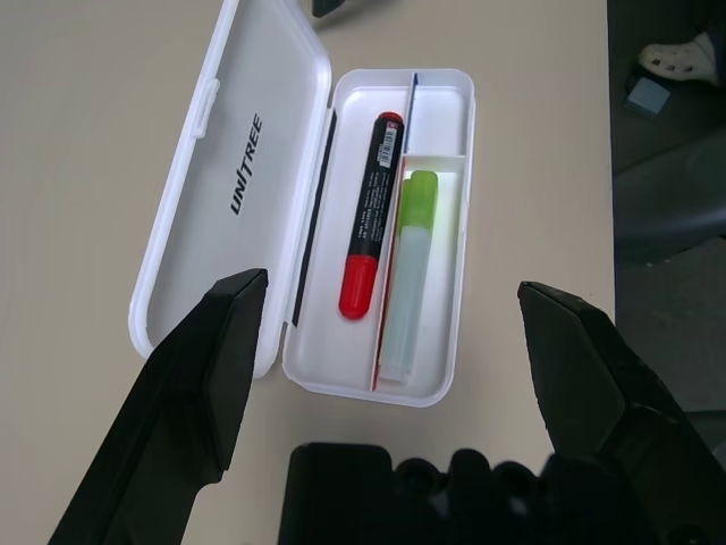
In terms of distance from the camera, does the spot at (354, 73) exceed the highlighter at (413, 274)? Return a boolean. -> true
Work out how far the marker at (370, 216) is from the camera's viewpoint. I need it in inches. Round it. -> about 10 inches
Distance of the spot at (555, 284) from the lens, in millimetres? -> about 231 millimetres
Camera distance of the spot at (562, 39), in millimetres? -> about 277 millimetres
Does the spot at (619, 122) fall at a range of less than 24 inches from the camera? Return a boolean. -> false
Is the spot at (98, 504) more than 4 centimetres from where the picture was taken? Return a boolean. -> true
